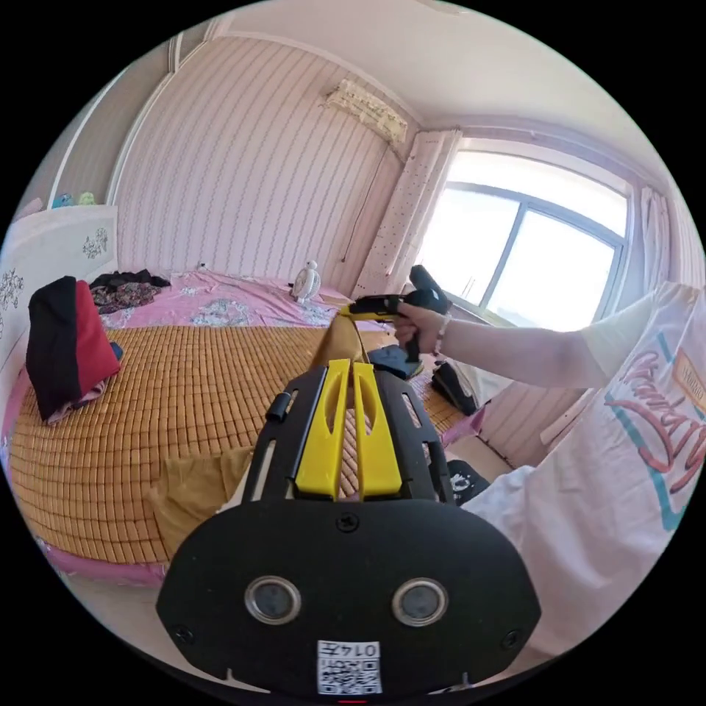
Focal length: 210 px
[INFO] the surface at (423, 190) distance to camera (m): 1.67
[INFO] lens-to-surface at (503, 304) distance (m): 1.52
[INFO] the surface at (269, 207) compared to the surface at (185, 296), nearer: surface at (185, 296)
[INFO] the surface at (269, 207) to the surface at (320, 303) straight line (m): 1.06
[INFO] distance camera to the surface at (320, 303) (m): 1.59
